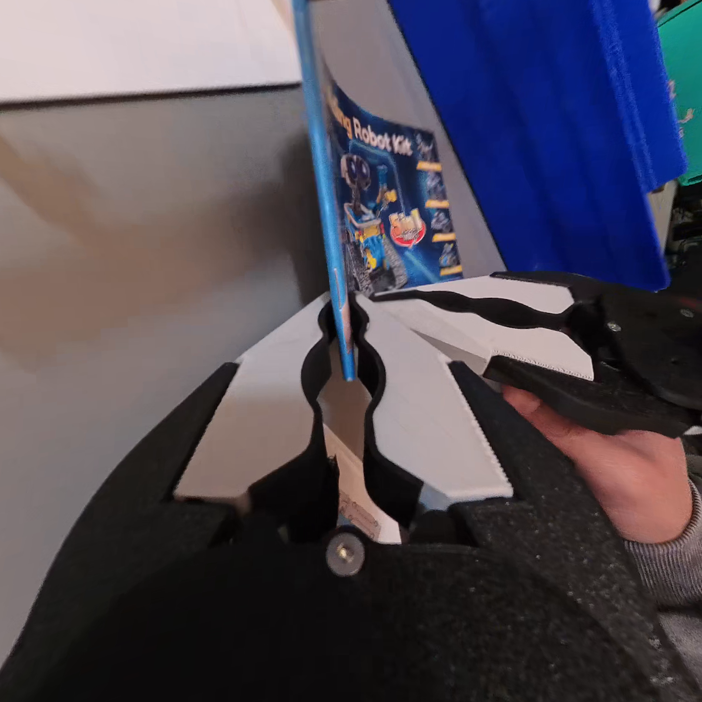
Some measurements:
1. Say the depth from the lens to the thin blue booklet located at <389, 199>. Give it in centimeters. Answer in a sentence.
The camera is separated from the thin blue booklet located at <389, 199> by 20.6 centimeters.
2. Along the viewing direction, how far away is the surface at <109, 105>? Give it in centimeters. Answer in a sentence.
From the lens, the surface at <109, 105> is about 12.1 centimeters away.
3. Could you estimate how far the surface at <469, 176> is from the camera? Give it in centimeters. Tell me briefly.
The depth of the surface at <469, 176> is 26.4 centimeters.
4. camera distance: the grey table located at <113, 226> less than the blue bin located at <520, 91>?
Yes.
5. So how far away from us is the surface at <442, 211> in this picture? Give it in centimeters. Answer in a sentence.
The estimated depth of the surface at <442, 211> from the camera is 24.3 centimeters.
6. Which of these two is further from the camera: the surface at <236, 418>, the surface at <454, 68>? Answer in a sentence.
Comparing how far the surface at <236, 418> and the surface at <454, 68> are from the camera, the farther is the surface at <454, 68>.
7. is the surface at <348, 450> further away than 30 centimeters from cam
No.
